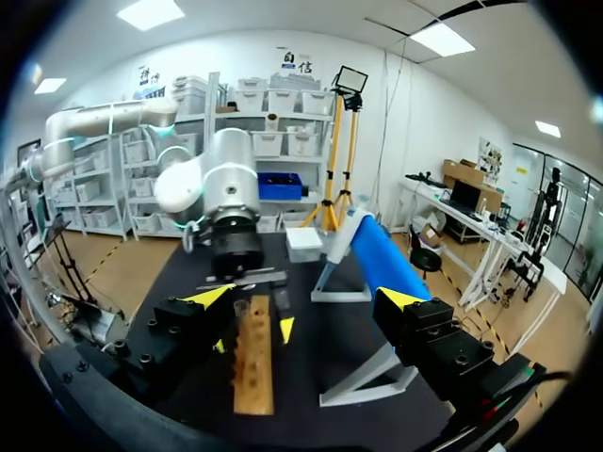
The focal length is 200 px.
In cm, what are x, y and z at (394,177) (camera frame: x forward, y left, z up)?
(260.4, -127.8, 60.3)

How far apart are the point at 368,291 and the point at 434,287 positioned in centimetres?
162.4

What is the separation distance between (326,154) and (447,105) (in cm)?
233.5

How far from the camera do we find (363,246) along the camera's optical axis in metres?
0.318

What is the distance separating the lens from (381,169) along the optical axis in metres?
2.524

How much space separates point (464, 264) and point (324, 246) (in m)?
1.901

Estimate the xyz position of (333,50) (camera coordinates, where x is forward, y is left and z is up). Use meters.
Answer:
(1.790, -0.349, 2.109)

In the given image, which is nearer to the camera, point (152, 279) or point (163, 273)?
point (163, 273)

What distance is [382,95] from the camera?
210.1 centimetres

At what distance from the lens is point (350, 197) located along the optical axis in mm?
2138

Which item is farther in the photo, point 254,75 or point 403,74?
point 403,74

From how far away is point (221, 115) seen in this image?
1.533m

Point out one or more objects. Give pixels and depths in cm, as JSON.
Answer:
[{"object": "blue stand", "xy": [377, 265], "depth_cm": 25.6}]

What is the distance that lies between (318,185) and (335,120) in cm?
90.6

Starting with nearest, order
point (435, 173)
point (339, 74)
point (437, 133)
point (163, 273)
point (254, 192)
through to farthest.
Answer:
point (254, 192) → point (163, 273) → point (339, 74) → point (437, 133) → point (435, 173)

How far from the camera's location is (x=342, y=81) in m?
1.358

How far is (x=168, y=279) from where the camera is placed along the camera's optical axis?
19.00 inches

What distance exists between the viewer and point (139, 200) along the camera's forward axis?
5.571ft
